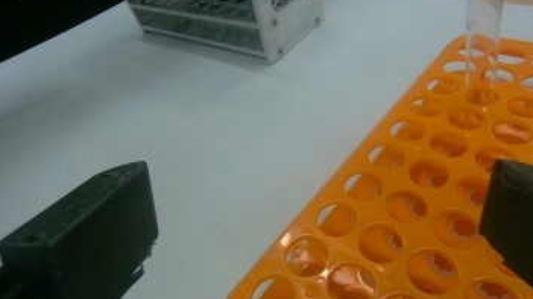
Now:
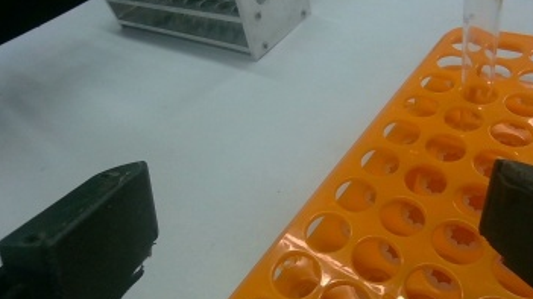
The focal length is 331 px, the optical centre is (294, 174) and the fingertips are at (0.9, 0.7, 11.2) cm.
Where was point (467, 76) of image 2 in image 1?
[470, 80]
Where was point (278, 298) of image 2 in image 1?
[290, 275]
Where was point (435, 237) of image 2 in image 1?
[436, 224]
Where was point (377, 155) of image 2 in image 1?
[385, 151]
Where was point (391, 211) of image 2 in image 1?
[396, 202]
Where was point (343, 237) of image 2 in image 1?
[351, 224]
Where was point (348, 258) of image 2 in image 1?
[355, 241]
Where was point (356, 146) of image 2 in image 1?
[364, 142]
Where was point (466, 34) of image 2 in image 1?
[470, 40]
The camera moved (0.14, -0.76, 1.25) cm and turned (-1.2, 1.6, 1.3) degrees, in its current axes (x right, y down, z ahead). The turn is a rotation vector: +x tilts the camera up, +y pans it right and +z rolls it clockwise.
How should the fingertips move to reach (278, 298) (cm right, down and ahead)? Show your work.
In image 1: (290, 275)
Lens distortion: small
Without the rotation = (290, 275) rotated by (1.2, -1.6, -1.3) degrees = (283, 268)
Disparity in y = 268 - 298 = -30 px
Pixels from centre = 268 - 174 = 94 px
Depth = (focal length × move down - pixels from centre × move ahead) / disparity = (331 × (-0.76) - 94 × 1.25) / (-30) = (-251.56 - 117.5) / (-30) = -369.06 / (-30) = 12.3 cm
Right of the camera = (x - centre x) × depth / focal length = (278 - 294) × 12.3 / 331 = -0.6 cm
Down from the camera = (y - centre y) × depth / focal length = (298 - 174) × 12.3 / 331 = 4.6 cm
From the fingertips = (right, down, depth) - fingertips = (-0.6, 4.6, 12.3) - (0.9, 0.7, 11.2) = (-1.5, 3.9, 1.1) cm
Between the fingers? no
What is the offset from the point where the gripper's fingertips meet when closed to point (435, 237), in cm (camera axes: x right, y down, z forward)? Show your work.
In image 1: (436, 224)
Lens distortion: small
Without the rotation = (436, 224) rotated by (1.2, -1.6, -1.3) degrees = (426, 213)
Disparity in y = 213 - 237 = -24 px
Pixels from centre = 213 - 174 = 39 px
Depth = (focal length × move down - pixels from centre × move ahead) / disparity = (331 × (-0.76) - 39 × 1.25) / (-24) = (-251.56 - 48.75) / (-24) = -300.31 / (-24) = 12.5 cm
Right of the camera = (x - centre x) × depth / focal length = (435 - 294) × 12.5 / 331 = 5.3 cm
Down from the camera = (y - centre y) × depth / focal length = (237 - 174) × 12.5 / 331 = 2.4 cm
From the fingertips = (right, down, depth) - fingertips = (5.3, 2.4, 12.5) - (0.9, 0.7, 11.2) = (4.4, 1.7, 1.3) cm
Between the fingers? no
